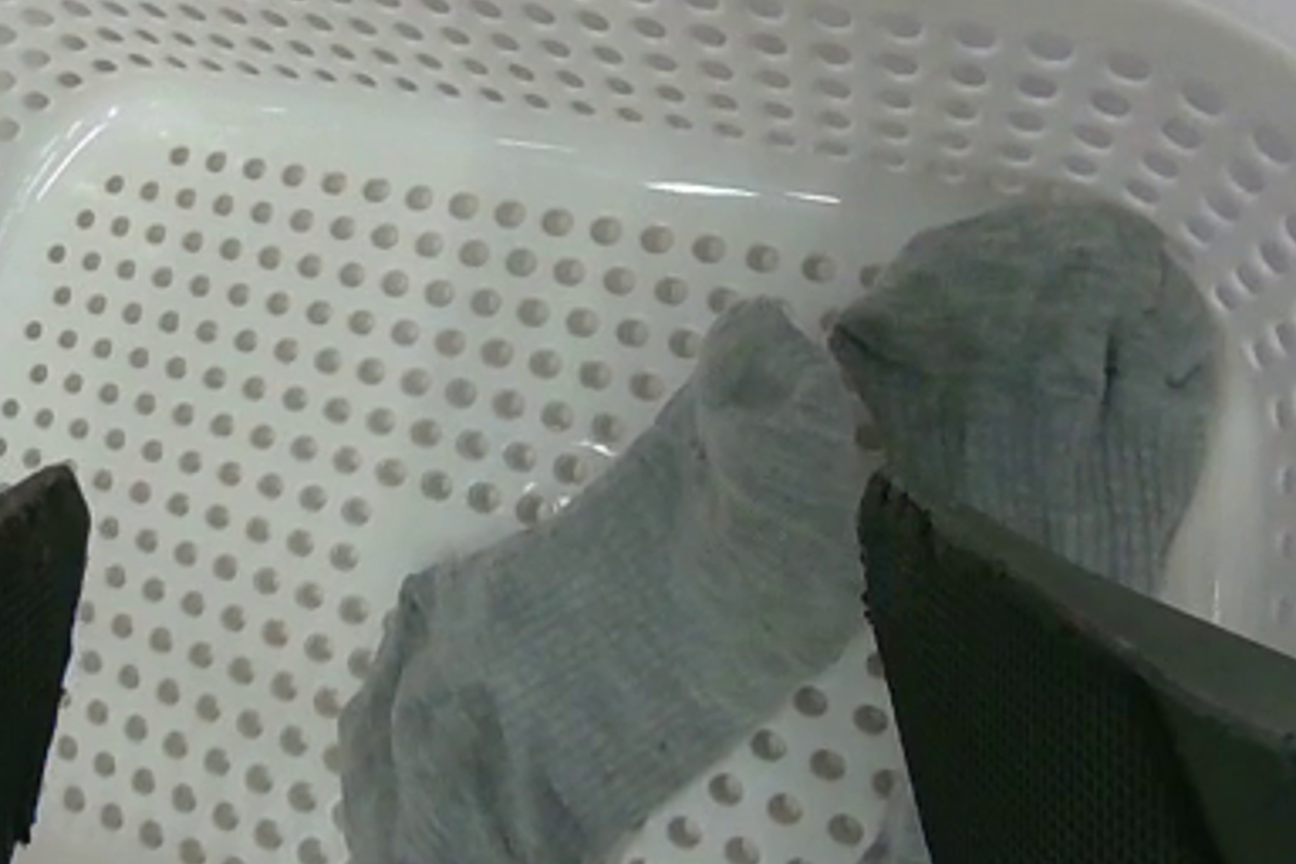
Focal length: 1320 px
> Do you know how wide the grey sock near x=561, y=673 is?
About 57 mm.
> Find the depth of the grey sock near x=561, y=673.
About 254 mm.
